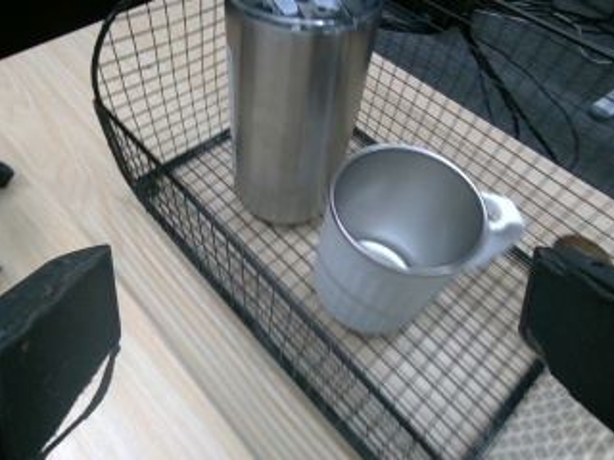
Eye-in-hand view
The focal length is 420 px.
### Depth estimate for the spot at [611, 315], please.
0.070 metres

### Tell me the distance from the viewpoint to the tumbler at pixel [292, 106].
0.236 metres

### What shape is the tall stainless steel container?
It is roughly cylindrical.

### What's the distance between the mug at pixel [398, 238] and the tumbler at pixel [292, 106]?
0.139 metres

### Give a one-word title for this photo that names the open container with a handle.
Mug

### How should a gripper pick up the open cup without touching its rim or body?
Grasp it by the handle.

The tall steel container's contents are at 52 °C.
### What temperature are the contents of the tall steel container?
52 °C

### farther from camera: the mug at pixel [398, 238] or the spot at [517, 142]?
The spot at [517, 142]

